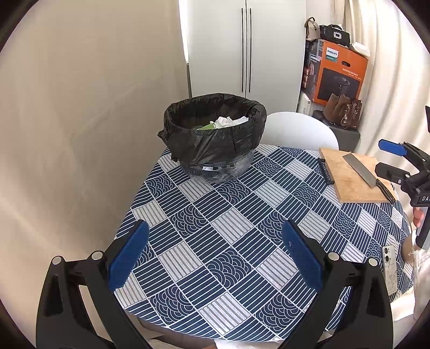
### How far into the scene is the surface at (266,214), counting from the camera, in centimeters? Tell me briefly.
The camera depth at the surface at (266,214) is 38.7 cm.

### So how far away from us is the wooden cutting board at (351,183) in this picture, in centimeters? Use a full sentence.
Seen from the camera, the wooden cutting board at (351,183) lies at a depth of 41.3 cm.

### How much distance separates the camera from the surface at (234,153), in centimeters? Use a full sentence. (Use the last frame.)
From where the picture was taken, the surface at (234,153) is about 36.1 cm away.

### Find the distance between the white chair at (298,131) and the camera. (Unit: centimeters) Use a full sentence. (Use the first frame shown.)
The photo places the white chair at (298,131) at a depth of 64.9 cm.

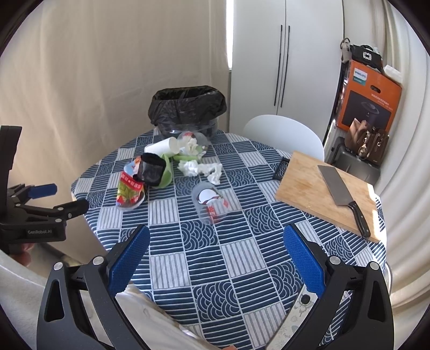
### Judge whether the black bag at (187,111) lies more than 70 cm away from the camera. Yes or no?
no

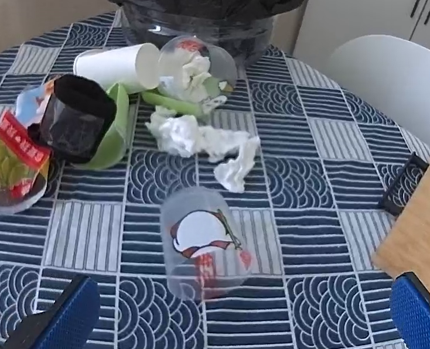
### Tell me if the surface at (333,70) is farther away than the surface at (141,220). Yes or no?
yes

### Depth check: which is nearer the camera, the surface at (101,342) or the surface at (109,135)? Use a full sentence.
Between the surface at (101,342) and the surface at (109,135), the one more in the foreground is the surface at (101,342).

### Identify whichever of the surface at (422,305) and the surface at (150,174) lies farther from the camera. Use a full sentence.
Between the surface at (422,305) and the surface at (150,174), the more distant from the lens is the surface at (150,174).

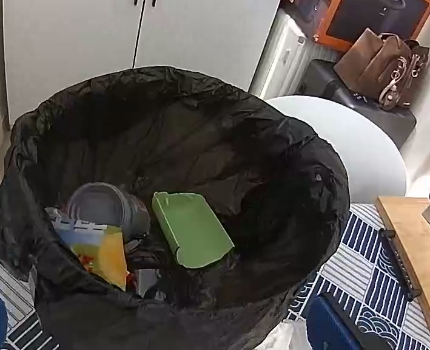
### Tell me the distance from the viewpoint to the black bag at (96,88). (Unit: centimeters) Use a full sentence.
In camera coordinates, the black bag at (96,88) has a depth of 30.5 cm.

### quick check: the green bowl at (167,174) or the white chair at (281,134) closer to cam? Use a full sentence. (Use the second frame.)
The nearer to the camera, of the green bowl at (167,174) and the white chair at (281,134), is the green bowl.

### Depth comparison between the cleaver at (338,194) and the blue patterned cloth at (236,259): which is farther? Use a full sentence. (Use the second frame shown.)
Between the cleaver at (338,194) and the blue patterned cloth at (236,259), the object deeper in the scene is the cleaver.

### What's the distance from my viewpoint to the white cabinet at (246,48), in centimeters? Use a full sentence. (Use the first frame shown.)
The camera's distance to the white cabinet at (246,48) comes out to 103.1 cm.

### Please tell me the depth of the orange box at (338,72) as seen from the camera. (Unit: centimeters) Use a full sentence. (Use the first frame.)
The camera's distance to the orange box at (338,72) comes out to 77.0 cm.

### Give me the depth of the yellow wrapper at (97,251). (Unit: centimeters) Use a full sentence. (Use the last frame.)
Measured from the camera, the yellow wrapper at (97,251) is 27.4 cm away.

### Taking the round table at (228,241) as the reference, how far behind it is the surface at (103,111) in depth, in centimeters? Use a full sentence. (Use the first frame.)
From the viewpoint, the surface at (103,111) is farther than the round table at (228,241) by approximately 12.1 cm.

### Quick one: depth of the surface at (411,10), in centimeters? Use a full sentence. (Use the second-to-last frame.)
Seen from the camera, the surface at (411,10) lies at a depth of 114.7 cm.

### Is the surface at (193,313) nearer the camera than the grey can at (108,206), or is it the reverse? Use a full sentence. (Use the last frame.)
Of the surface at (193,313) and the grey can at (108,206), the shallower in depth is the surface at (193,313).

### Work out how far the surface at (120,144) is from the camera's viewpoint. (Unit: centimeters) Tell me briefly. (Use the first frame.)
The surface at (120,144) is at a depth of 59.3 cm.

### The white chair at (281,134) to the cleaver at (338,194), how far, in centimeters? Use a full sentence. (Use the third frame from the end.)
As the crow flies, the white chair at (281,134) to the cleaver at (338,194) is 37.9 cm.

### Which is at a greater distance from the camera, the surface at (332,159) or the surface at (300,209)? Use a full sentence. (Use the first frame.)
When the surface at (332,159) and the surface at (300,209) are compared by camera distance, the farther is the surface at (332,159).

